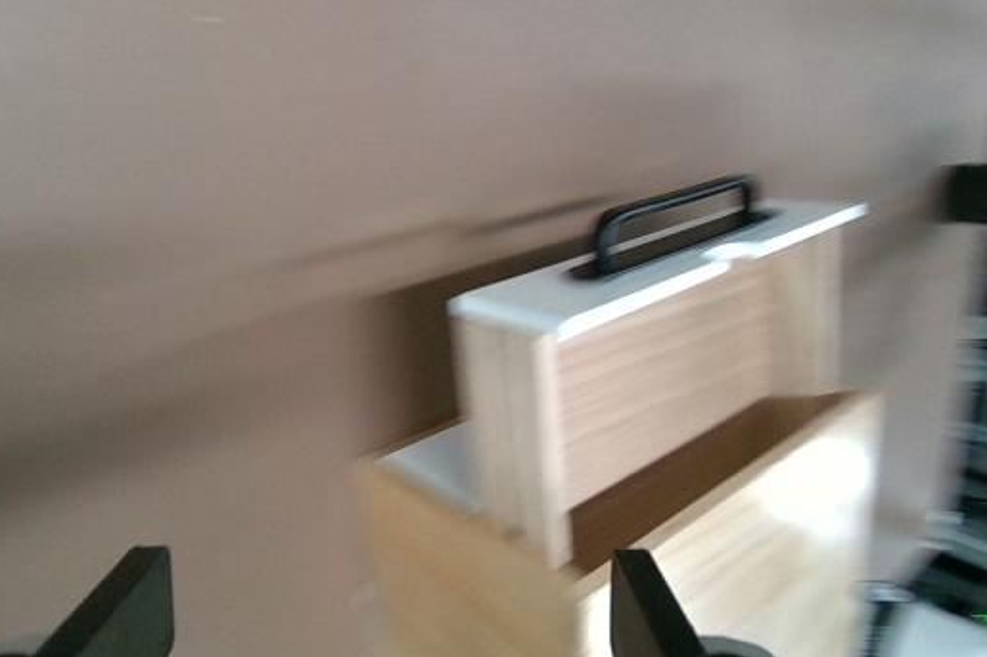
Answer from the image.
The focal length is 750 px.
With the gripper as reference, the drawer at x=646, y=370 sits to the right.
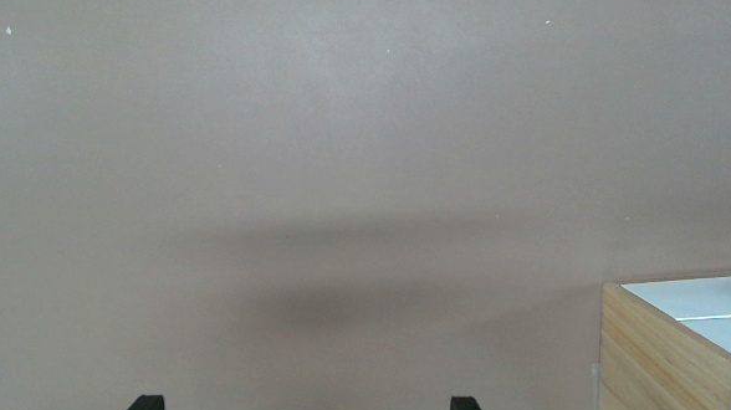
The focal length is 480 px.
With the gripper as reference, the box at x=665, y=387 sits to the right.
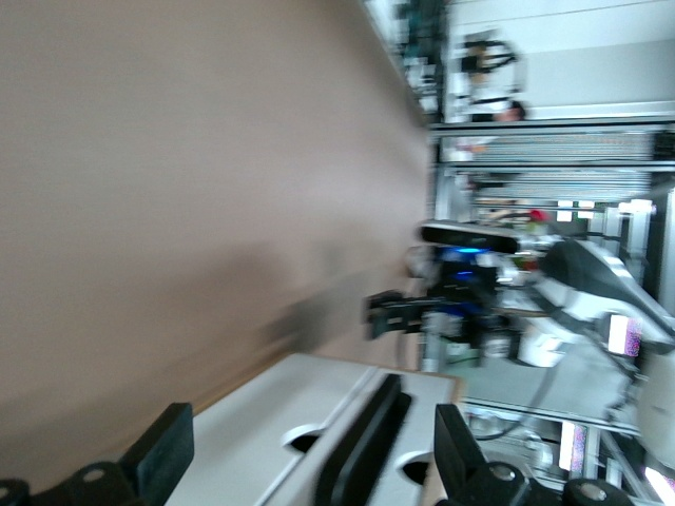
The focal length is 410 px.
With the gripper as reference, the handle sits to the right.
